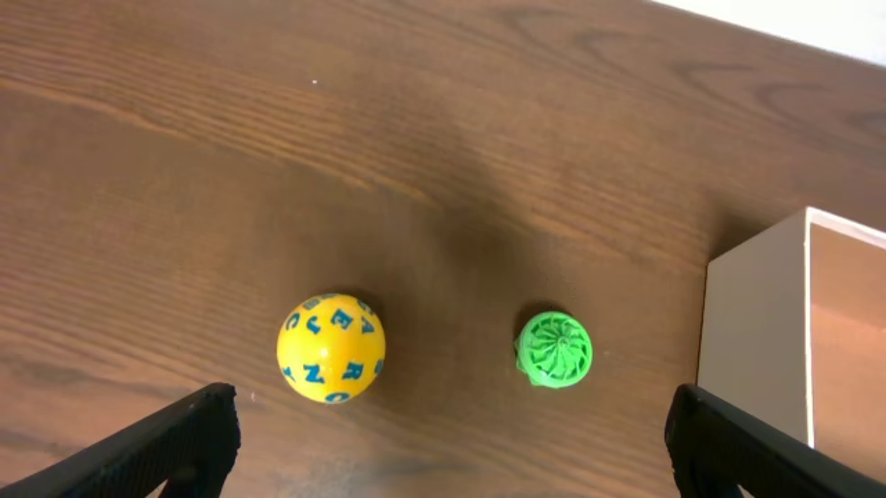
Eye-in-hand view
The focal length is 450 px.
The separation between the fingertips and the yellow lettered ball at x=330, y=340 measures 17.2 centimetres.
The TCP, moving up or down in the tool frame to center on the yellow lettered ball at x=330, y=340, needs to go 8.6 centimetres down.
